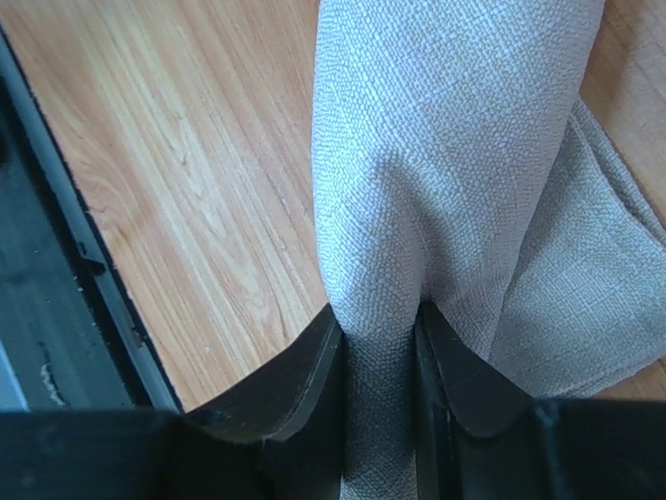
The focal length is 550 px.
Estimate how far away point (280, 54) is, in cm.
17.9
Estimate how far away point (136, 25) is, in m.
0.221
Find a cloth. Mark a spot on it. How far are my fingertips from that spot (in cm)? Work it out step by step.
Where the fingertips would meet: pixel (377, 313), depth ≈ 14.9 cm
Cloth: pixel (485, 216), depth ≈ 11.7 cm
Ahead = object depth − fingertip depth = 11.7 − 14.9 = -3.2 cm
Right of the fingertips ≈ 2.3 cm
Down from the fingertips ≈ -2.5 cm
Distance = √(ahead² + right² + down²) = √((-3.2)² + 2.3² + (-2.5)²) = 4.7 cm
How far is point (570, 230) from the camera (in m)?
0.134
